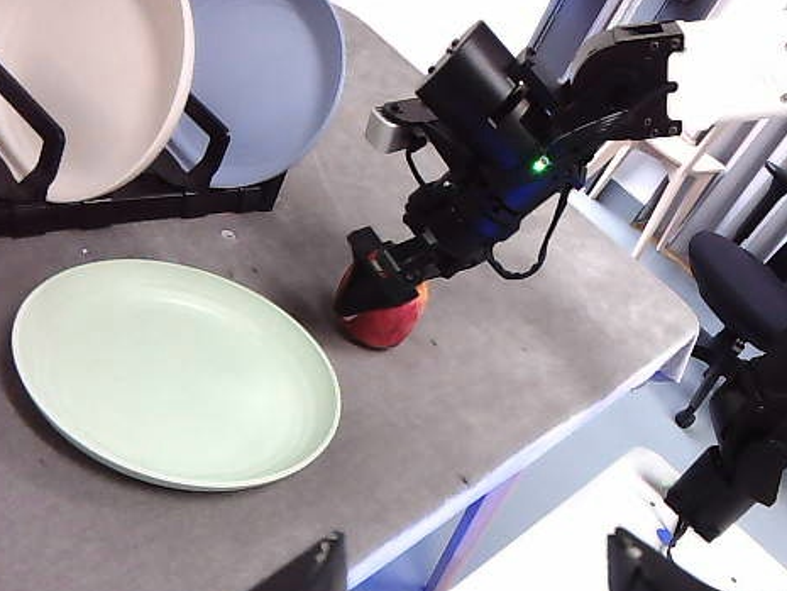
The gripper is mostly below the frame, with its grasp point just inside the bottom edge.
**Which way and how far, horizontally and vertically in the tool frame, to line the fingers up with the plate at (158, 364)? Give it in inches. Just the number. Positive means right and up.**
-8.2, -3.3

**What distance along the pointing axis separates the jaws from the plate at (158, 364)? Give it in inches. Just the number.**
14.7

